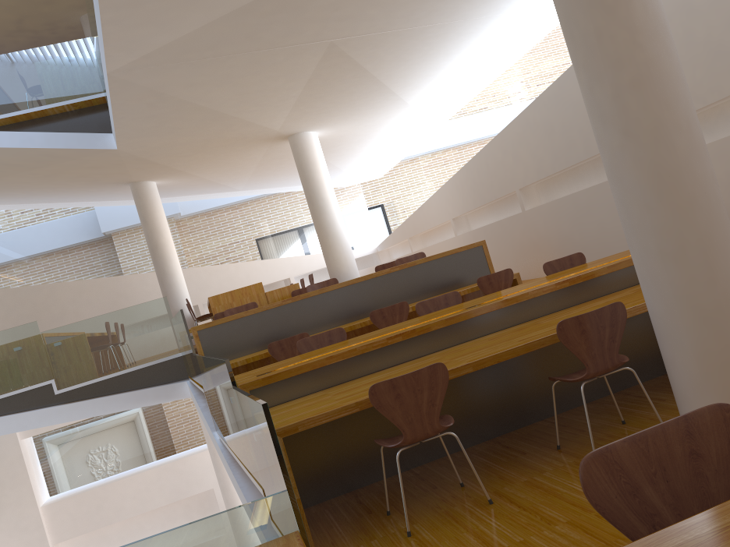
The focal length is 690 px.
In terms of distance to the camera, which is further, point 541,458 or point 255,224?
point 255,224

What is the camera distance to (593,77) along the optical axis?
3.06 meters

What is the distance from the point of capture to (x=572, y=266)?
18.6ft

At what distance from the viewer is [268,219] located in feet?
46.5

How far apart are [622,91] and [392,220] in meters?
10.3

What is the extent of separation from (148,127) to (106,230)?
5.88m

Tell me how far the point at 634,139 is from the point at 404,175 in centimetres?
898

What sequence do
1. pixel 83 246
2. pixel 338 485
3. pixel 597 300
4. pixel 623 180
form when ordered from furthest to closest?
1. pixel 83 246
2. pixel 597 300
3. pixel 338 485
4. pixel 623 180

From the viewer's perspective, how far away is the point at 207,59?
623 cm

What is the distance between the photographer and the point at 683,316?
2987 millimetres

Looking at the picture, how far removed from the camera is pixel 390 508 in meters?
3.51

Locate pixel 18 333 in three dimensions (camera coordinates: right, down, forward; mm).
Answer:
(-4351, 759, 8630)

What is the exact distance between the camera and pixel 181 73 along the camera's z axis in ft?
21.1

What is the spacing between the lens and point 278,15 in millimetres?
5652

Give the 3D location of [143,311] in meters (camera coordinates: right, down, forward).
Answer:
(-2.89, 0.49, 9.00)

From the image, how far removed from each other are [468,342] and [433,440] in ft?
2.05

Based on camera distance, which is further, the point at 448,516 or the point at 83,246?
the point at 83,246

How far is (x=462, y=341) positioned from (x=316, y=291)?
2891 mm

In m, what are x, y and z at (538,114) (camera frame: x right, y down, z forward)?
(1.78, -1.63, 7.12)

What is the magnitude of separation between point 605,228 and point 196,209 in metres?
9.28

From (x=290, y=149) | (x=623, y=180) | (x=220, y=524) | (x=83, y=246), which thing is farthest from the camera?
(x=83, y=246)

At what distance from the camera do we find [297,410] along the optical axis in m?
3.58

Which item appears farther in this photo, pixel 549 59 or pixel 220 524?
pixel 549 59
